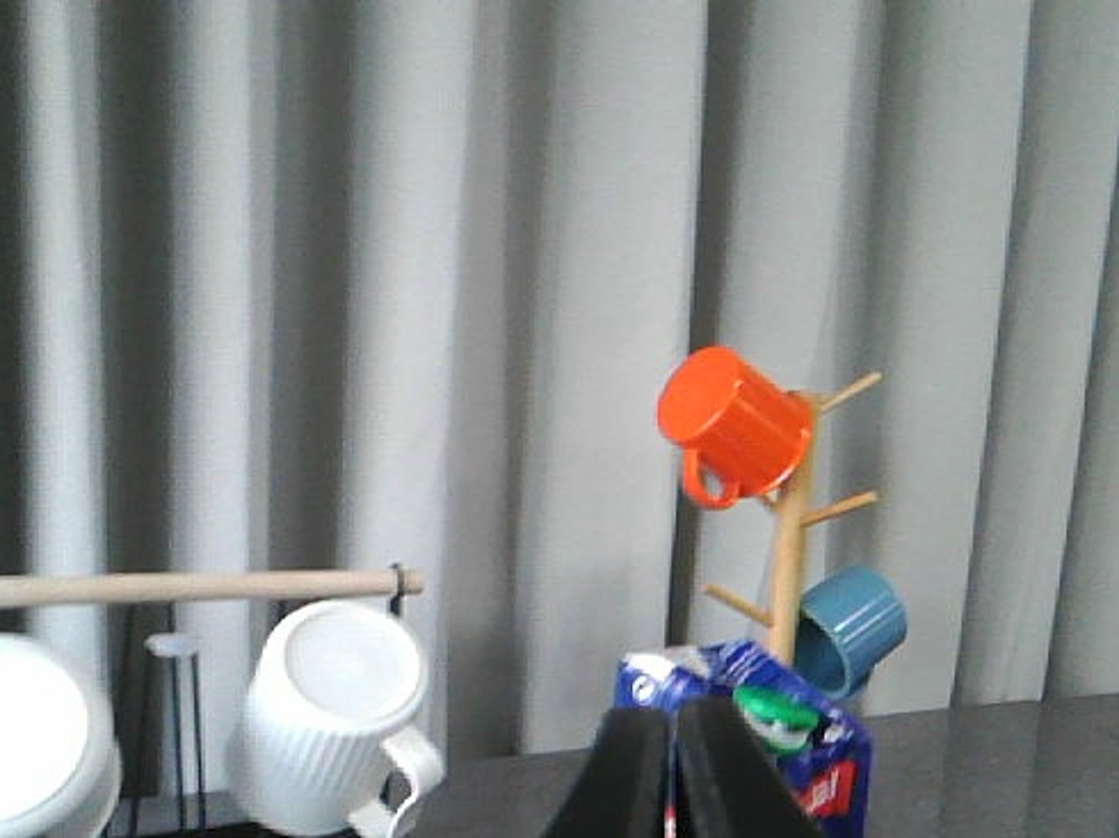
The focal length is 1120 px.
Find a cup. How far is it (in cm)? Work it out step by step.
Location: (336, 690)
Opposite edges: (308, 837), (388, 613)
Span in pixels = √((388 − 308)² + (837 − 613)²) = 238 px
Actual span ≈ 11.5 cm
Distance = focal length × actual span ÷ span in pixels = 1120 × 11.5 ÷ 238 = 54.1 cm
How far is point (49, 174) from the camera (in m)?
0.59
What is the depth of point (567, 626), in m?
0.82
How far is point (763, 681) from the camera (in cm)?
40.1
